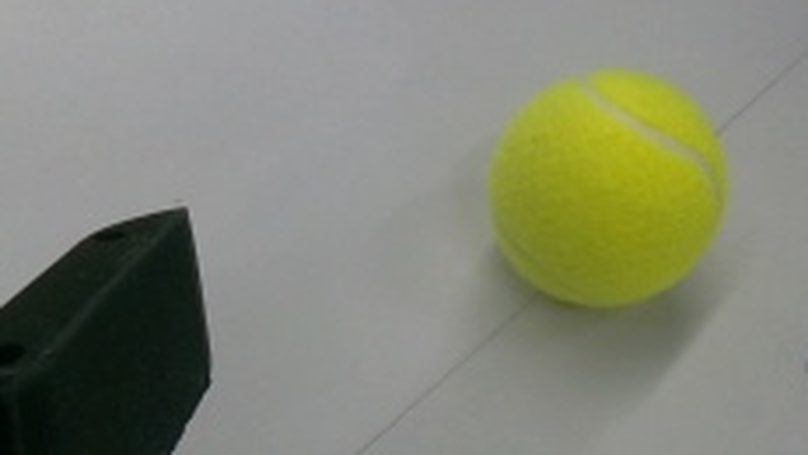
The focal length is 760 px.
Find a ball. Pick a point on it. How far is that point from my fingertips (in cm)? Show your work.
Where the fingertips would meet: pixel (495, 285), depth ≈ 10.8 cm
Ball: pixel (610, 190), depth ≈ 18.9 cm
Forward = object depth - fingertip depth = 18.9 - 10.8 = 8.1 cm
Right of the fingertips ≈ 3.2 cm
Down from the fingertips ≈ -2.7 cm
Distance = √(forward² + right² + down²) = √(8.1² + 3.2² + (-2.7)²) = 9.1 cm
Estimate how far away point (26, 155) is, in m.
0.264
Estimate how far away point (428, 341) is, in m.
0.227
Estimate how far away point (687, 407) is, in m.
0.218
